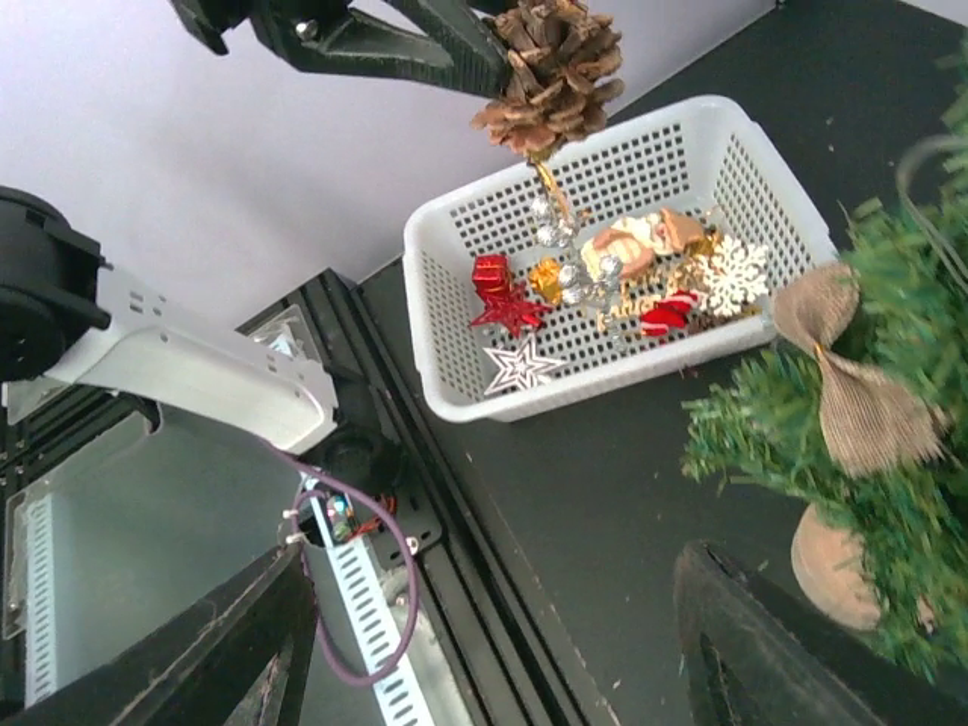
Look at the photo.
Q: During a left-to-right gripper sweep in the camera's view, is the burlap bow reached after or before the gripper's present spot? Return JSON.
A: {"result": "after"}
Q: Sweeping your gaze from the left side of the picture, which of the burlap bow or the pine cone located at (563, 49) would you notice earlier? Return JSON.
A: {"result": "the pine cone"}
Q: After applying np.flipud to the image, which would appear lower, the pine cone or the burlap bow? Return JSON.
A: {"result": "the pine cone"}
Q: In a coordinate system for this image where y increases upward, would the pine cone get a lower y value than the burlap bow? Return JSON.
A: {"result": "no"}
